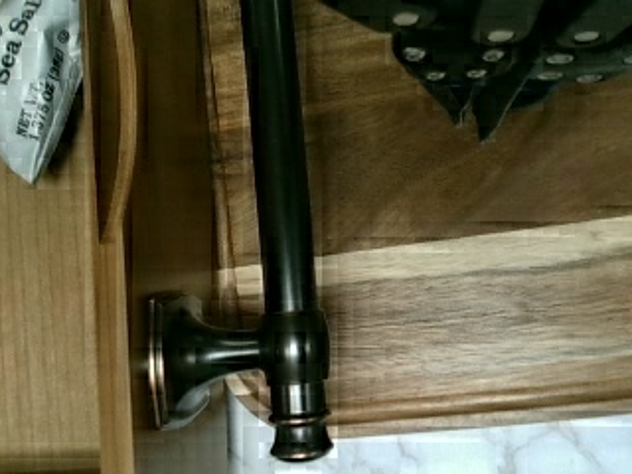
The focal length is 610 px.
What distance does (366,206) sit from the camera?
0.309 metres

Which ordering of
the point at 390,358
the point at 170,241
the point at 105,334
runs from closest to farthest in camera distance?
the point at 105,334 → the point at 170,241 → the point at 390,358

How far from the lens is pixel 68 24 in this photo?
288mm

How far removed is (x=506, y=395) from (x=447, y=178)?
11.0 centimetres

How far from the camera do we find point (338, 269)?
1.013ft

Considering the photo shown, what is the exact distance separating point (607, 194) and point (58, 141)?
264 millimetres

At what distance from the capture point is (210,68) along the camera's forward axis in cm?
32.8

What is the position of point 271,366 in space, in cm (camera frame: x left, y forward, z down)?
(1.7, 23.9, 5.0)

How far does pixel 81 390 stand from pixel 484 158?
9.03 inches

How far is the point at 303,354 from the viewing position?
238mm

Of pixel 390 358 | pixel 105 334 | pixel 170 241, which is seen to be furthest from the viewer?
pixel 390 358

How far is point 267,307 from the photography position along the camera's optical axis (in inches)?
9.63

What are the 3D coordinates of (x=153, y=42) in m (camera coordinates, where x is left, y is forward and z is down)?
(0.070, 0.268, -0.084)

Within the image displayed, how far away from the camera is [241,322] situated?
1.033 ft

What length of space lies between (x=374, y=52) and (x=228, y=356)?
0.567ft

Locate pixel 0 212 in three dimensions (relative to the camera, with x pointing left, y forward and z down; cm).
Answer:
(16.1, 32.4, -1.3)

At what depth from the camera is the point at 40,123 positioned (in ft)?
0.938

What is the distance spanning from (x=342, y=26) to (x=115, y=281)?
7.11 inches

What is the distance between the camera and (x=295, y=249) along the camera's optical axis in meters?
0.244

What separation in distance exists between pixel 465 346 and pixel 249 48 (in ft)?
0.558

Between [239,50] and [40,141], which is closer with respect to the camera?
[40,141]

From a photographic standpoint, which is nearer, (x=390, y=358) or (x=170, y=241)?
(x=170, y=241)
